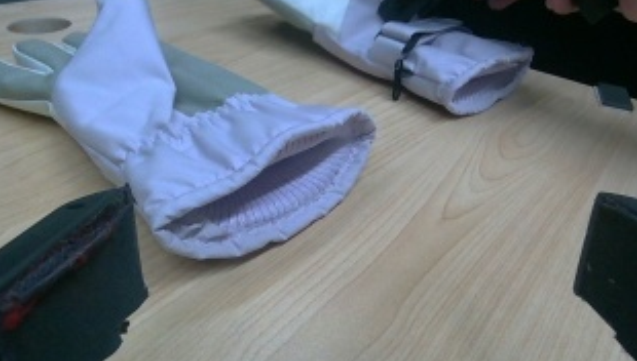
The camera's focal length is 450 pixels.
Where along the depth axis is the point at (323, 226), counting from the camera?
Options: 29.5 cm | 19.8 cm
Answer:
19.8 cm
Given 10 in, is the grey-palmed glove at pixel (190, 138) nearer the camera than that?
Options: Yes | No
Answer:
Yes
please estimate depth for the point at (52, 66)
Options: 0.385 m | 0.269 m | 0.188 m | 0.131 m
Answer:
0.269 m
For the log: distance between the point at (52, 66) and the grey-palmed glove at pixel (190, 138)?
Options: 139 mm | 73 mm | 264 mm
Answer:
139 mm
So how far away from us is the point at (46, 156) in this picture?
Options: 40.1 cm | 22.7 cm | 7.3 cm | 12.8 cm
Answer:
22.7 cm
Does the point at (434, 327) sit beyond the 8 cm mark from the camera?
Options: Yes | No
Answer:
Yes
